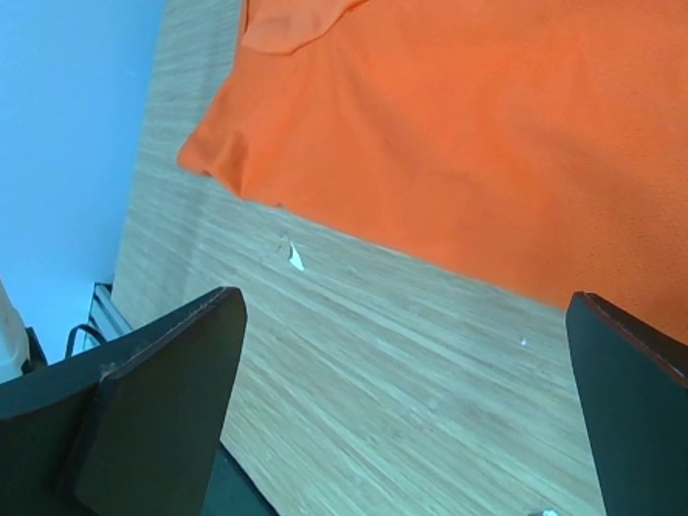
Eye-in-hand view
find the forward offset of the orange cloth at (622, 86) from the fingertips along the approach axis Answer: The orange cloth is 8.1 cm ahead.
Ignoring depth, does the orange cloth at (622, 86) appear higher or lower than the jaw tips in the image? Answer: In the image, the orange cloth at (622, 86) appears higher than the jaw tips.
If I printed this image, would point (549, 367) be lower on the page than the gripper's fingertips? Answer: Yes.
